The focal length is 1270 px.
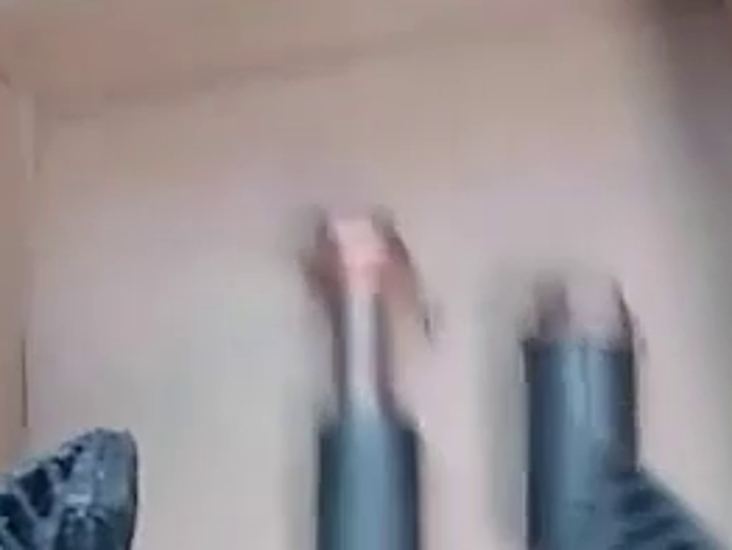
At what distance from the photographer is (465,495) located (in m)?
0.220

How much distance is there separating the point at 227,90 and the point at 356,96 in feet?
0.084

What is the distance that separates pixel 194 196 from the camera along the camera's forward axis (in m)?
0.244

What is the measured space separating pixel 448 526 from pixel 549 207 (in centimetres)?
5.9

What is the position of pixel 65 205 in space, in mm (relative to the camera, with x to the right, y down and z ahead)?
(-59, -14, 247)

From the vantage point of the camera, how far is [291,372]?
0.231 meters

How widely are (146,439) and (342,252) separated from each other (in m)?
0.050

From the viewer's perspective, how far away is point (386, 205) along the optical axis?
237 mm

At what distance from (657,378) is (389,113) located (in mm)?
68

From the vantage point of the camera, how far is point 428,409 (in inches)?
8.86

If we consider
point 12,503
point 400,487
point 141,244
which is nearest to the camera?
point 12,503

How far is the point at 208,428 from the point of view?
9.05 inches

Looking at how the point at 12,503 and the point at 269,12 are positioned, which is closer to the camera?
the point at 12,503

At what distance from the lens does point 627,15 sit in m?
0.240

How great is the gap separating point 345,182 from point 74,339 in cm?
6.0

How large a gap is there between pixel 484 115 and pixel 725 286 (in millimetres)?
51

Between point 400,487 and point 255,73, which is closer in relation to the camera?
point 400,487

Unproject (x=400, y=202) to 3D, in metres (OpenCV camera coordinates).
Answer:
(0.006, -0.013, 0.237)

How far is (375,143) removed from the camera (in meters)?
0.241

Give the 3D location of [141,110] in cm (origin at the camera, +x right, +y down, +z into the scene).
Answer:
(-4.5, -3.3, 25.1)

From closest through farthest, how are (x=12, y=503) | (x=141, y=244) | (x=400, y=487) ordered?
(x=12, y=503), (x=400, y=487), (x=141, y=244)

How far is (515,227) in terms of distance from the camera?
9.14 inches
